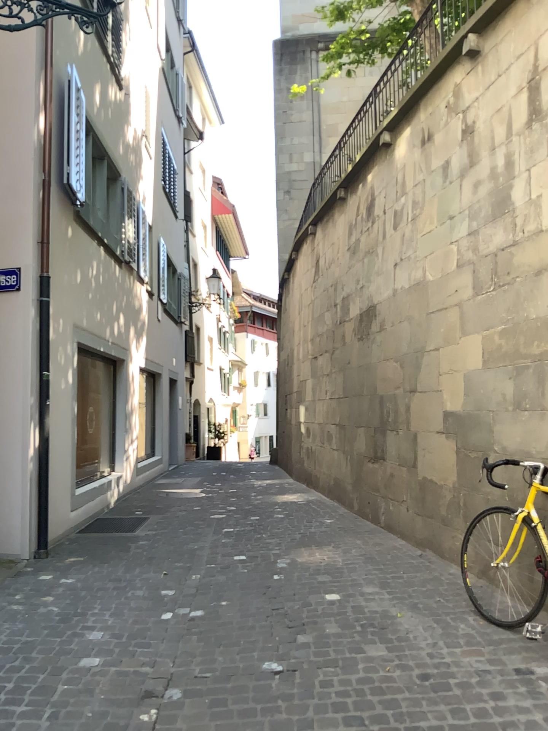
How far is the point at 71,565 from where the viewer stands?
4875mm

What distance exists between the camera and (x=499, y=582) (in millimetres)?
3717

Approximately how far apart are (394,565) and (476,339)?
6.00ft

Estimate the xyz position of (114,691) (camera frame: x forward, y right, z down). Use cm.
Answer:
(286, -76, 154)

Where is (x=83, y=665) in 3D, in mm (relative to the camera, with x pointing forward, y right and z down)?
(3121, -988, 1549)

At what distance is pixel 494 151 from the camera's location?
14.3 ft

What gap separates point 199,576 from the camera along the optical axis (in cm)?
461

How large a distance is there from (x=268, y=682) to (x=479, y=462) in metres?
2.26

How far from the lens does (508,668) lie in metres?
2.93

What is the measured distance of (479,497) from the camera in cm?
436

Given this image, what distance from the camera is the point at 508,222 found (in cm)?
410

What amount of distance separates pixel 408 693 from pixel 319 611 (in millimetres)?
1125

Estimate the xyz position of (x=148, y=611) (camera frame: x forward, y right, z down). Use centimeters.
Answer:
(388, -81, 158)

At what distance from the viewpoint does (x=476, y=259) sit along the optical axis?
14.8ft

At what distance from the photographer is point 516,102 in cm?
406
